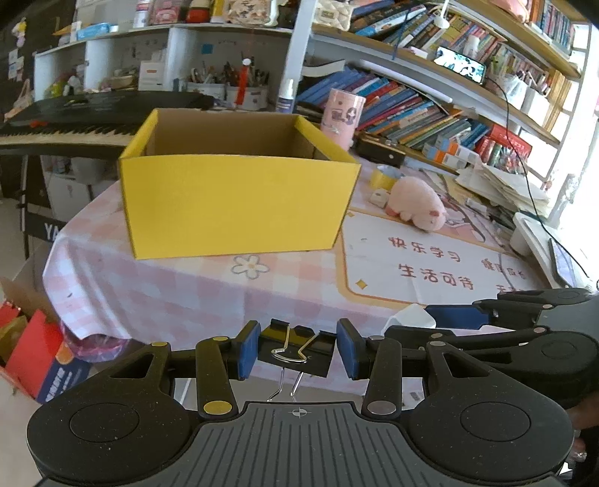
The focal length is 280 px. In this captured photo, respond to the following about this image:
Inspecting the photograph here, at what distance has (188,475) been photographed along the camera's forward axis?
0.037 m

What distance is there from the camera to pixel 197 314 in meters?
0.310

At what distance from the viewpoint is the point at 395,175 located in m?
0.572

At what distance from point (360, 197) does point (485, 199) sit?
501 millimetres

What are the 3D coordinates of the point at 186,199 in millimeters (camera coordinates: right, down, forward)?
(-107, -54, 241)

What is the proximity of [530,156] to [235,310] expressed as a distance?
1.142 meters

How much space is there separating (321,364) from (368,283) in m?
0.206

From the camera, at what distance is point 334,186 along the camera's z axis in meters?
0.285

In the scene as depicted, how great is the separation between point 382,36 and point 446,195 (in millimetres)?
506

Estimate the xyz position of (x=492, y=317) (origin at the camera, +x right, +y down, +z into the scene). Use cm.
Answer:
(14.0, 4.3, 16.6)

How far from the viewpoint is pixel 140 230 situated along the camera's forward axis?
0.245 m

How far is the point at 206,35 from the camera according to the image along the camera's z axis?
757mm

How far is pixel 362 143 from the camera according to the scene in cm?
66.7

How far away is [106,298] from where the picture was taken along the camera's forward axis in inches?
12.91

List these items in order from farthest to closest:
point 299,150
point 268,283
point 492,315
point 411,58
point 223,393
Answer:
point 411,58 > point 299,150 > point 268,283 > point 492,315 > point 223,393

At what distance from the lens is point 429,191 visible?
42.3 cm

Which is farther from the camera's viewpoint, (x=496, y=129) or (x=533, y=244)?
(x=496, y=129)

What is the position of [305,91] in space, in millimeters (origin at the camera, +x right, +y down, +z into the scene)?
(12, -494, 724)

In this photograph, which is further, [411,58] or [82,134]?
[411,58]

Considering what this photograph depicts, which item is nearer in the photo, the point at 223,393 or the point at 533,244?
the point at 223,393

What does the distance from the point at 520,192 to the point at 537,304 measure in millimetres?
648

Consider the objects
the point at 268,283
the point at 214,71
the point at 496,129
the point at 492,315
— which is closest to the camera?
the point at 492,315

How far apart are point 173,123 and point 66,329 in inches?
25.47
